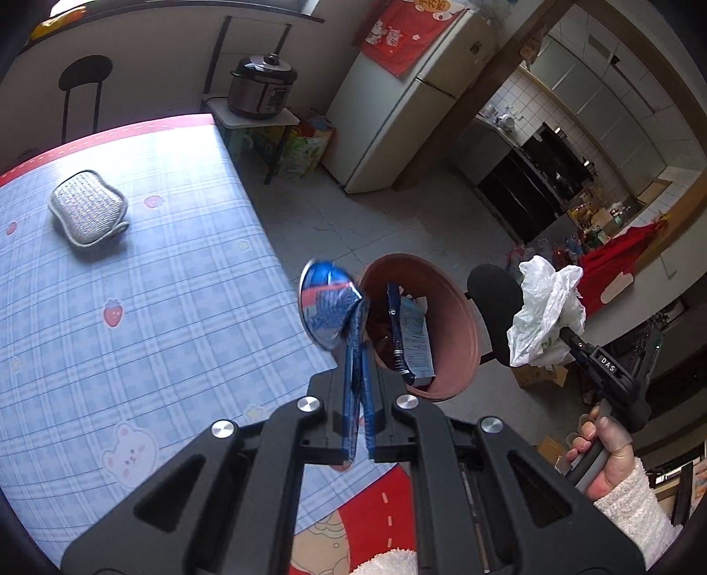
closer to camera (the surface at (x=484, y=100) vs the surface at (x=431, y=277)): surface at (x=431, y=277)
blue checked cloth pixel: (x=154, y=309)
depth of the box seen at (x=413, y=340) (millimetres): 464
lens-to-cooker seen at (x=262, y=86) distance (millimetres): 822
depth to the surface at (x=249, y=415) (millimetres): 215
